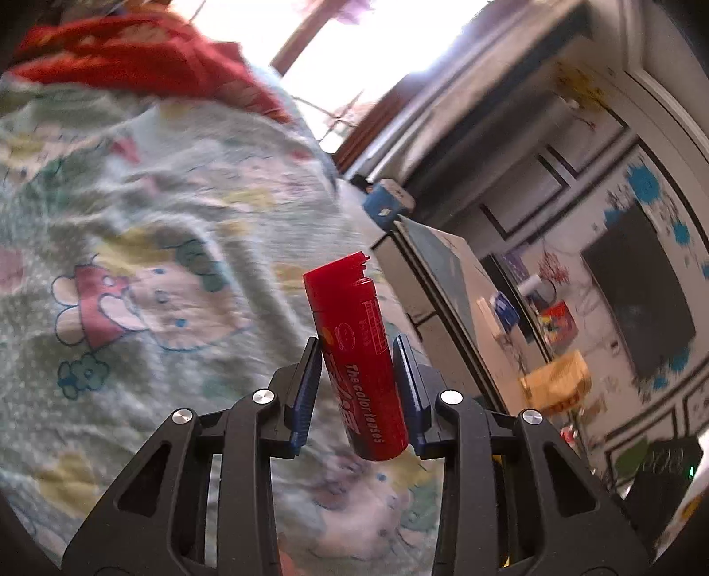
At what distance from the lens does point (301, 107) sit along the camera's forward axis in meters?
1.465

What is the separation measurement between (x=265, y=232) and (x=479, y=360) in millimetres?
701

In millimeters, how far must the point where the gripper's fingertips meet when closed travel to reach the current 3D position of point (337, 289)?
44

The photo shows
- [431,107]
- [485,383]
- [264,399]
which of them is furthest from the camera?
[431,107]

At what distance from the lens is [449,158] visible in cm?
194.4

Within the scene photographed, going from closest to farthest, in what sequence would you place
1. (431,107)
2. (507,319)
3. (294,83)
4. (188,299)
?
1. (188,299)
2. (507,319)
3. (294,83)
4. (431,107)

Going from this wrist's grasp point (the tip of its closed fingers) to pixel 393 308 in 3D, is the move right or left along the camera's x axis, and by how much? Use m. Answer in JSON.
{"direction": "right", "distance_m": 0.039}

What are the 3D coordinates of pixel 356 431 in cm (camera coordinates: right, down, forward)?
(0.1, 6.6, 10.8)

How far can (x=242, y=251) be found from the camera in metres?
0.187

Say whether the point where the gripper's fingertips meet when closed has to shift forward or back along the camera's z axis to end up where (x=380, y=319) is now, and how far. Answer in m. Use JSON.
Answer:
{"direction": "back", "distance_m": 0.021}

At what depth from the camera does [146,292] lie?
0.396ft

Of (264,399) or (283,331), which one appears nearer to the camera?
(264,399)

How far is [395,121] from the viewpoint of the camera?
1.683m

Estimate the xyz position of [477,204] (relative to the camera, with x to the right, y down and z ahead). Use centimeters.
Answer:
(107.4, -68.0, 216.8)

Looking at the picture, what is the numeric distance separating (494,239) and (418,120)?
1.246 m

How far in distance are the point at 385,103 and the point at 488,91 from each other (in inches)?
28.59

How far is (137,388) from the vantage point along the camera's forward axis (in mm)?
92

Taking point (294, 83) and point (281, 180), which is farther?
point (294, 83)

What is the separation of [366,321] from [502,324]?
1014 mm

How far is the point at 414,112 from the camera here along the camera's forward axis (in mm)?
1572

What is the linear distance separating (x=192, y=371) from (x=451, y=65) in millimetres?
2087

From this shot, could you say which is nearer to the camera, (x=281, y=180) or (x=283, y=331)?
(x=283, y=331)

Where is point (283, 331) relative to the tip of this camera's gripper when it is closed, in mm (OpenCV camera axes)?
(-47, -2, 44)

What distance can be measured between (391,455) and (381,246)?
83.3 centimetres

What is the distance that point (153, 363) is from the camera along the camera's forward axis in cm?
10.5

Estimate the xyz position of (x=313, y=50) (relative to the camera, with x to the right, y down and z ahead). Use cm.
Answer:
(-23.3, -132.2, 112.5)

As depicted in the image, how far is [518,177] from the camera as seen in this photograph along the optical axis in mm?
2006
